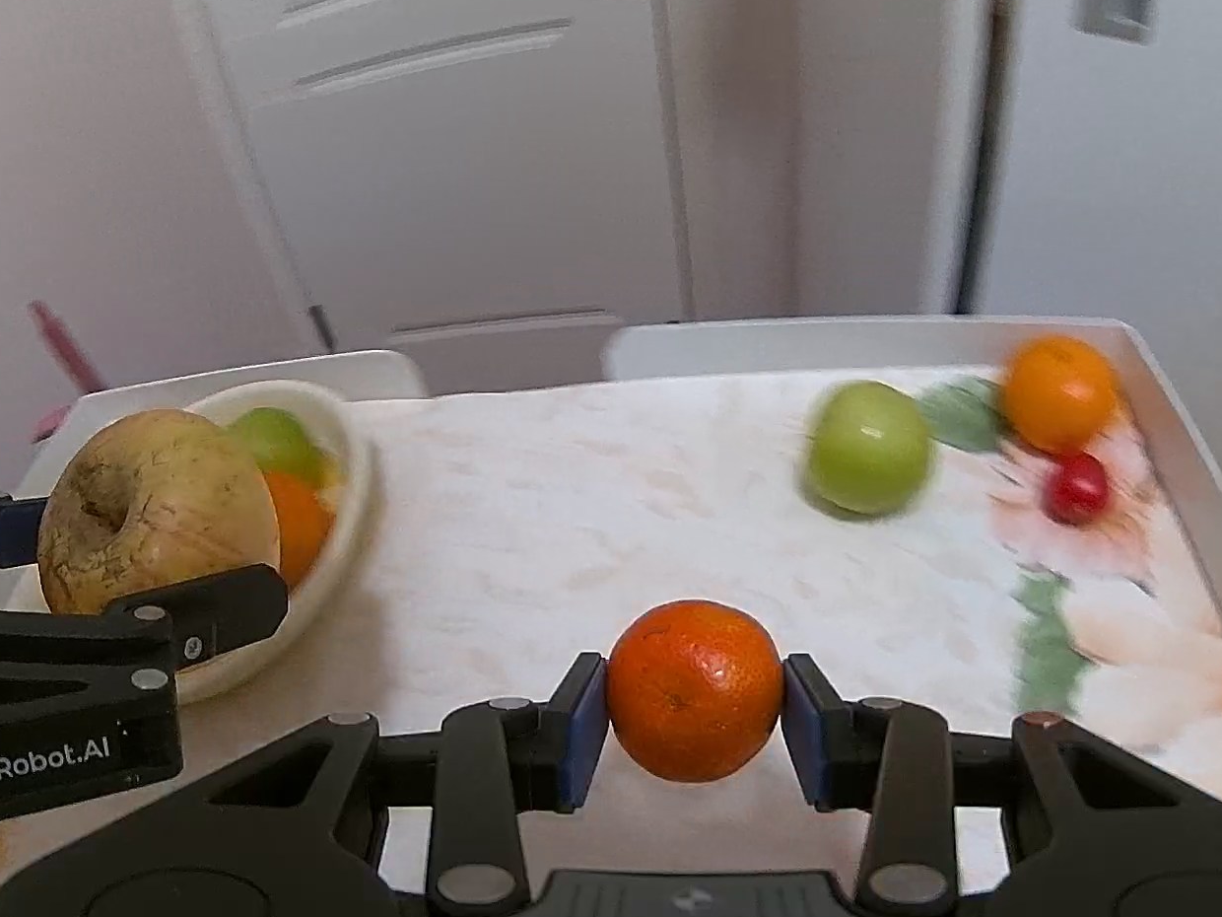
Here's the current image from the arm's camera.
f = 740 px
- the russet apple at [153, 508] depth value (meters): 0.135
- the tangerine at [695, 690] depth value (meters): 0.124
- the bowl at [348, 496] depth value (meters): 0.287
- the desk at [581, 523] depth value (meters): 0.313
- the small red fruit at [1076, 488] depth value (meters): 0.280
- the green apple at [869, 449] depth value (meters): 0.277
